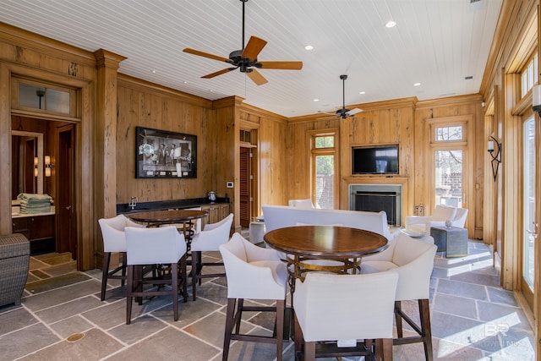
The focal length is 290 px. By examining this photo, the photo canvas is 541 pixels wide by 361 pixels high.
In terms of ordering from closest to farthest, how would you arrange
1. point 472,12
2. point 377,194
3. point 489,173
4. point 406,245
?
1. point 406,245
2. point 472,12
3. point 489,173
4. point 377,194

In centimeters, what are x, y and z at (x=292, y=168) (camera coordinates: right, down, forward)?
(68, -36, 876)

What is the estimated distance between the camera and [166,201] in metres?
5.86

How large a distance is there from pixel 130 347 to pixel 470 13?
4.73m

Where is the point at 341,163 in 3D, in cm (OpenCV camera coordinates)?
(188, -45, 769)

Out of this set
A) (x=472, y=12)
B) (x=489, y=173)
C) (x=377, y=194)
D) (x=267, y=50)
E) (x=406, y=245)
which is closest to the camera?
(x=406, y=245)

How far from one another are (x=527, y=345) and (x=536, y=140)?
1.67 meters

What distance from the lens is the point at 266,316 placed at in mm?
2844

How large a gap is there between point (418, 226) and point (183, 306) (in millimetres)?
4318

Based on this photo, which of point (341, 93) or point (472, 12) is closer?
point (472, 12)

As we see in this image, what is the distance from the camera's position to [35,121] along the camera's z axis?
5.52m

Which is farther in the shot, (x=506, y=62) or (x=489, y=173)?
(x=489, y=173)

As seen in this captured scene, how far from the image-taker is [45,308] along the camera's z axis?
119 inches

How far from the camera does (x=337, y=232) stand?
2482mm

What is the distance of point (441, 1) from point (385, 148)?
173 inches

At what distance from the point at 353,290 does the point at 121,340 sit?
6.81 ft

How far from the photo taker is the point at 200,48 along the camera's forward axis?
406 centimetres

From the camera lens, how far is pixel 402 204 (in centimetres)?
688

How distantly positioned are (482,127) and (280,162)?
491cm

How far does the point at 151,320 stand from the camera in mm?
2771

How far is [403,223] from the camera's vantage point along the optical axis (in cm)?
692

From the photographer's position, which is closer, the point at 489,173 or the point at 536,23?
the point at 536,23

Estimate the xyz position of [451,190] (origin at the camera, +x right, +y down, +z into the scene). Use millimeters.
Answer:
(4160, 233, 6633)
